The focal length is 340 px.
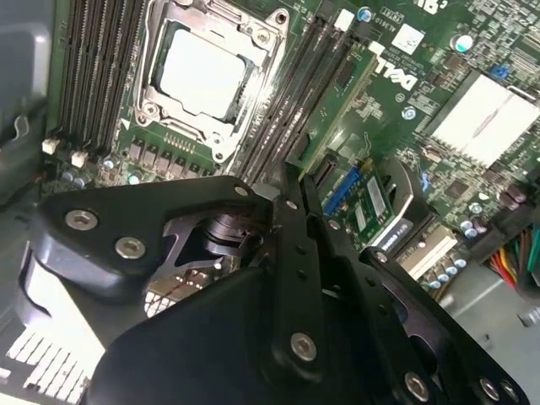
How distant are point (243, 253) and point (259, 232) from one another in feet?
0.035

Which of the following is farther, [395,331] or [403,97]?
[403,97]

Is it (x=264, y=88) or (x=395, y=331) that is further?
(x=264, y=88)

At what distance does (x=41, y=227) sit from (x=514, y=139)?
0.751 feet

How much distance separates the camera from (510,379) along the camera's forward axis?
0.087 meters

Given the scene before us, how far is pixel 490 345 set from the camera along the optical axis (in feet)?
0.716

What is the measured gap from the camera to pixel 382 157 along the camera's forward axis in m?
0.219

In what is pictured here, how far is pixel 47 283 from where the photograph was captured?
7.2cm

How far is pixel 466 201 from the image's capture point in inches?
9.07

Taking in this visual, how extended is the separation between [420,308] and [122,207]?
92 mm

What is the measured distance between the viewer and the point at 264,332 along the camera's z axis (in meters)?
0.069

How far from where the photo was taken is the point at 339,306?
0.301ft

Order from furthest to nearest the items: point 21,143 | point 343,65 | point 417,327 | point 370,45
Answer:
point 21,143 > point 343,65 > point 370,45 > point 417,327

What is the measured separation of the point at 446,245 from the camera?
235 mm

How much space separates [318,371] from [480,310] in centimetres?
22.9

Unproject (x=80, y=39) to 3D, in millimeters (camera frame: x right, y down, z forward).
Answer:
(-112, -96, 197)

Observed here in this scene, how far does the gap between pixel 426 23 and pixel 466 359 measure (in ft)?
0.542

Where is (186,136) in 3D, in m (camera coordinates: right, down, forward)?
(-0.054, -0.042, 0.221)

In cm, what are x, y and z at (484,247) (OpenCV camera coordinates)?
(15.0, 3.3, 22.9)

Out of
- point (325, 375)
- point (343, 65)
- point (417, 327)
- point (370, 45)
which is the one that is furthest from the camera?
point (343, 65)

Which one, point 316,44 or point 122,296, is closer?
point 122,296

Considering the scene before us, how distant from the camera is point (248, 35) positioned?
0.184 meters

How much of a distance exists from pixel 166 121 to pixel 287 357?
0.187 meters
